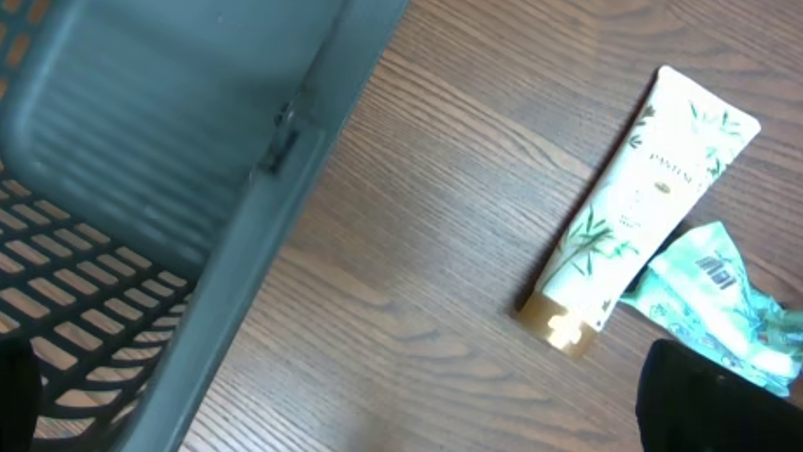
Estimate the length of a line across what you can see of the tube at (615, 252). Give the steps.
Real span ≈ 21.2 cm
Edge pixels: (556, 348), (712, 95)
Apparent span = √((712 − 556)² + (348 − 95)²) = 297 px
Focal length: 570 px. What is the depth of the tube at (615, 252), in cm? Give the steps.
Distance from the camera = focal length × real span ÷ apparent span = 570 × 21.2 ÷ 297 = 40.7 cm
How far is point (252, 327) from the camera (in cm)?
44.2
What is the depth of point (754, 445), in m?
0.068
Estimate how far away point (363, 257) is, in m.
0.433
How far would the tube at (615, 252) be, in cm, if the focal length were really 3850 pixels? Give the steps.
Distance from the camera = focal length × real span ÷ apparent span = 3850 × 21.2 ÷ 297 = 274.8 cm
